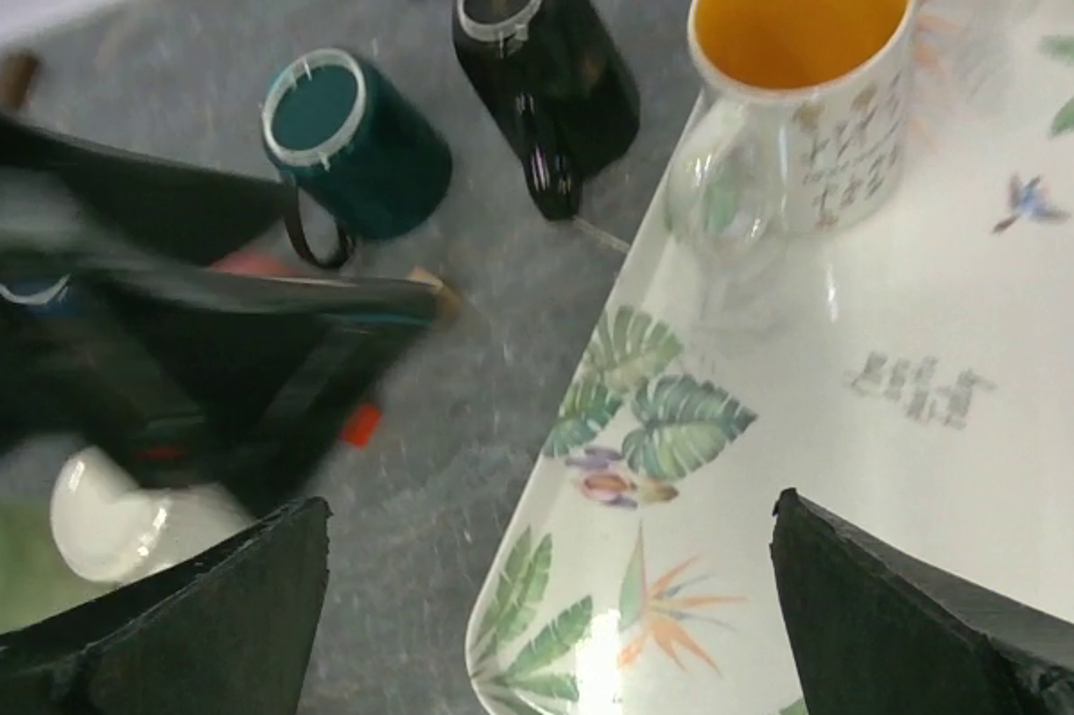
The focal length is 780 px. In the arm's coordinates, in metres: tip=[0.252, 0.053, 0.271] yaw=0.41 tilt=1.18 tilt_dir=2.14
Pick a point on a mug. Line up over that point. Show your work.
Mug: at (357, 149)
Spot straight below the gripper: (737, 588)
Gap right in the picture ~ -0.184 m
Gap up in the picture ~ 0.239 m
Picture right, in the arm's axes = (cos(yaw), sin(yaw)) = (cos(0.41), sin(0.41)) = (0.917, 0.399)
Picture up, in the arm's axes = (-sin(yaw), cos(yaw)) = (-0.399, 0.917)
Move = gap right * picture right + gap up * picture up = -0.184 * (0.917, 0.399) + 0.239 * (-0.399, 0.917) = (-0.264, 0.146) m
Goal = tip + move = (0.252, 0.053) + (-0.264, 0.146) = (-0.012, 0.199) m
Length of the move = sqrt((-0.264)**2 + 0.146**2) = 0.302 m
Lined up before moving (within 0.02 m)? 0.302 >= 0.02, so no
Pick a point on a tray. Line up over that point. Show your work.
Tray: at (1012, 368)
Spot straight below the gripper: (737, 588)
Gap right in the picture ~ 0.131 m
Gap up in the picture ~ 0.097 m
Picture right, in the arm's axes = (cos(yaw), sin(yaw)) = (cos(0.41), sin(0.41)) = (0.917, 0.399)
Picture up, in the arm's axes = (-sin(yaw), cos(yaw)) = (-0.399, 0.917)
Move = gap right * picture right + gap up * picture up = 0.131 * (0.917, 0.399) + 0.097 * (-0.399, 0.917) = (0.081, 0.141) m
Goal = tip + move = (0.252, 0.053) + (0.081, 0.141) = (0.333, 0.194) m
Length of the move = sqrt(0.081**2 + 0.141**2) = 0.163 m
Lined up before moving (within 0.02 m)? 0.163 >= 0.02, so no
